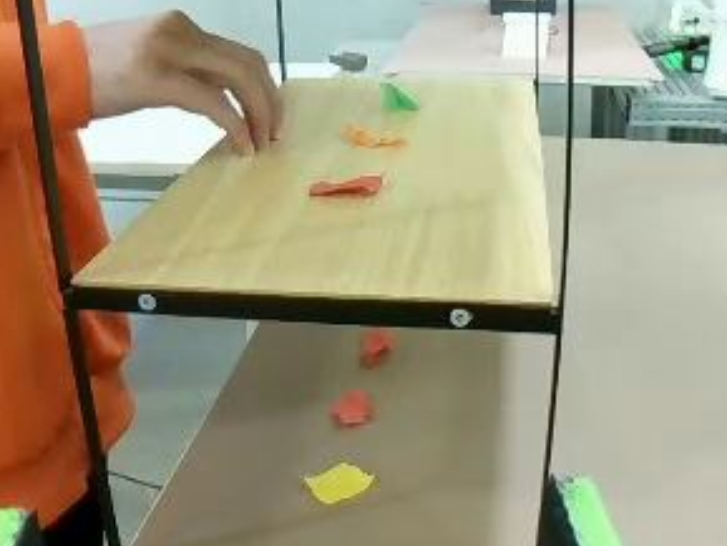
Looking through the camera, pixel (330, 285) is about 0.361 metres away.
The depth of pixel (433, 1) is 3.484 metres.
Ranking pixel (652, 13) and pixel (471, 235) by depth, the farther comes out as pixel (652, 13).
distance from pixel (471, 235) to pixel (305, 426) is roughly 0.210 metres
